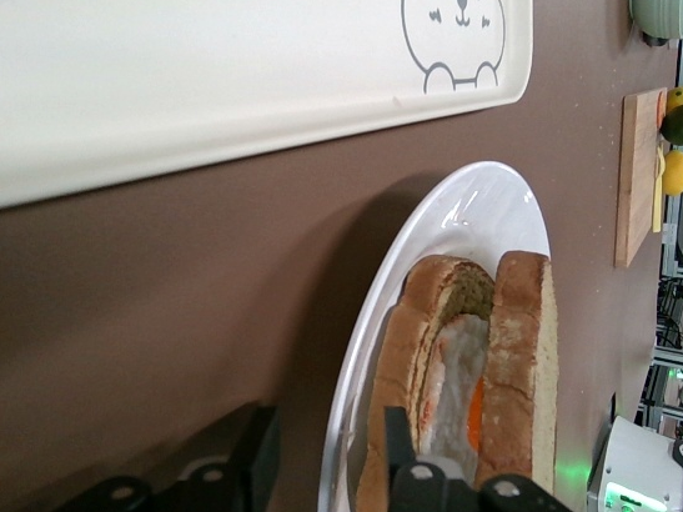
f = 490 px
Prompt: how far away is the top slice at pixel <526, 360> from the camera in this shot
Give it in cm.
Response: 17.2

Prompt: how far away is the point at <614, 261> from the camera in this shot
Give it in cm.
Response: 65.8

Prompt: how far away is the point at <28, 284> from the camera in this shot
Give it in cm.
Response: 10.3

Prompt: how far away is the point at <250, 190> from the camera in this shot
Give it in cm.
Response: 14.6

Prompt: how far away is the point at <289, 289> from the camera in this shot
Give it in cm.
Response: 16.3

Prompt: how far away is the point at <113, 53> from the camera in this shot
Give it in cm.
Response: 11.0

